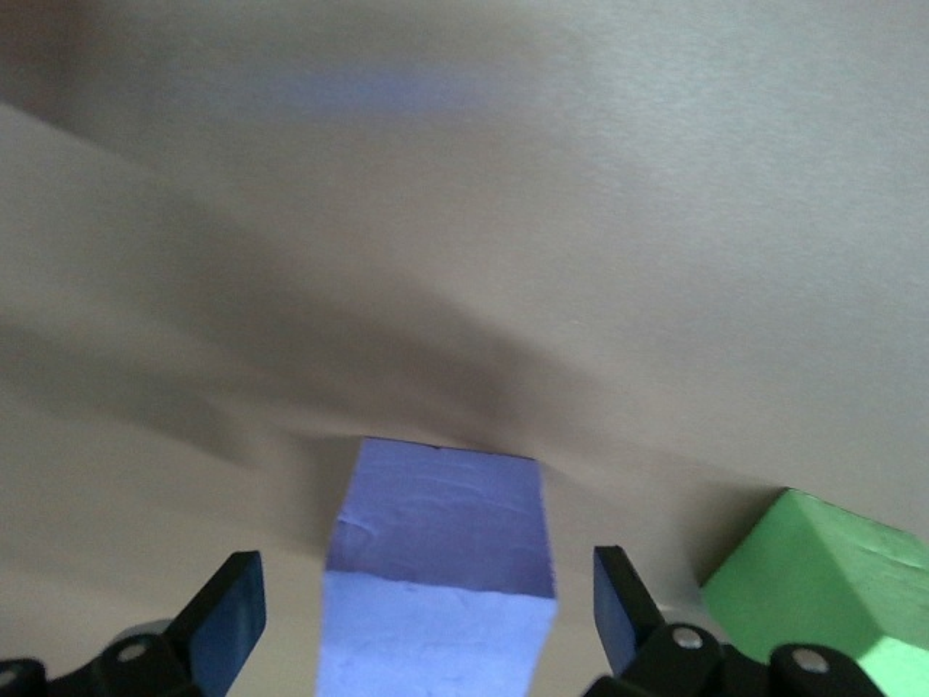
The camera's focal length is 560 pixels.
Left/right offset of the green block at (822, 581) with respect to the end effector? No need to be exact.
Best guess: 12 cm to the right.
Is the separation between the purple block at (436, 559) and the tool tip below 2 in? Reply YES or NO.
YES
